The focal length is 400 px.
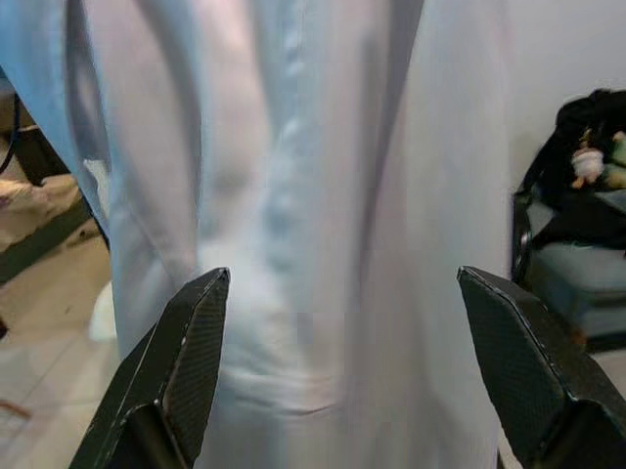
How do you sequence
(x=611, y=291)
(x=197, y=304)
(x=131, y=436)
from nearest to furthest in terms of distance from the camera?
1. (x=131, y=436)
2. (x=197, y=304)
3. (x=611, y=291)

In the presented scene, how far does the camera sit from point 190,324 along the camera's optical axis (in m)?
0.081

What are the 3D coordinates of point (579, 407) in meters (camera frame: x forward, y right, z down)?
(0.065, 0.044, 0.031)

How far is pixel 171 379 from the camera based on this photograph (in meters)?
0.070

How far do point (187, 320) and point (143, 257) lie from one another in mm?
98

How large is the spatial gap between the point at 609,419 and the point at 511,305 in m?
0.026

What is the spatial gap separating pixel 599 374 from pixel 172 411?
0.252 feet

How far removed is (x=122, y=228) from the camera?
6.47 inches

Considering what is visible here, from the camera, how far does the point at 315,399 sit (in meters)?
0.147

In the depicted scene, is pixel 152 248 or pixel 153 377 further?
pixel 152 248

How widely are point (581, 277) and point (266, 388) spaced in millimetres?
944

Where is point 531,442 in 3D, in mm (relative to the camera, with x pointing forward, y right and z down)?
(75, 42, 41)

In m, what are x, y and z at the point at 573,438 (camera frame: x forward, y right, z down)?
(0.067, 0.045, 0.037)

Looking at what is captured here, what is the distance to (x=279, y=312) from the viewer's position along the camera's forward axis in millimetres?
144

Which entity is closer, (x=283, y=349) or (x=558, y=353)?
(x=558, y=353)

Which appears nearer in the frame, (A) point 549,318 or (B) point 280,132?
(A) point 549,318

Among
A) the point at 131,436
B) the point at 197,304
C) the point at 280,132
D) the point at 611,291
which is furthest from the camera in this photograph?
the point at 611,291

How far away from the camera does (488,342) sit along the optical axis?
0.093 m

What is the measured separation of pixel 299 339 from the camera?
0.144 meters

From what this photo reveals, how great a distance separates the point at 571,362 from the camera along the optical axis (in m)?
0.072

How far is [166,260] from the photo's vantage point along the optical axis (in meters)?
0.167

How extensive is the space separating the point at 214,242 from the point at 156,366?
8.4 cm
